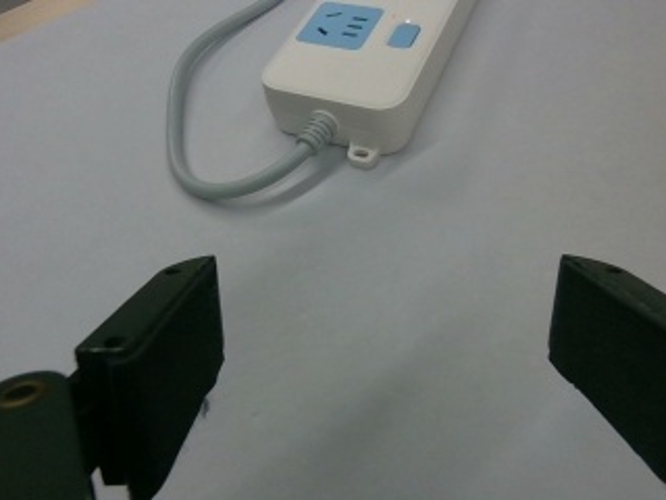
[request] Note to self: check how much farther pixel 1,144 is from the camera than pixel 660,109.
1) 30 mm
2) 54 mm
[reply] 2
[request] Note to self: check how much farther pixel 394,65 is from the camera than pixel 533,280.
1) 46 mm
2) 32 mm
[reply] 2
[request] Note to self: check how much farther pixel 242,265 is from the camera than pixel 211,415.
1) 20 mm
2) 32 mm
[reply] 2
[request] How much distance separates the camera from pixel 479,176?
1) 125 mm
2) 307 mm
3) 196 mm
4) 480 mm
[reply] 3
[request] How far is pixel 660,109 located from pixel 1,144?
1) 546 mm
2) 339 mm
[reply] 2
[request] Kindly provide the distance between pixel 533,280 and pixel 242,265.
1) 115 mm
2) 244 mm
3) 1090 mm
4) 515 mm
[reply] 1
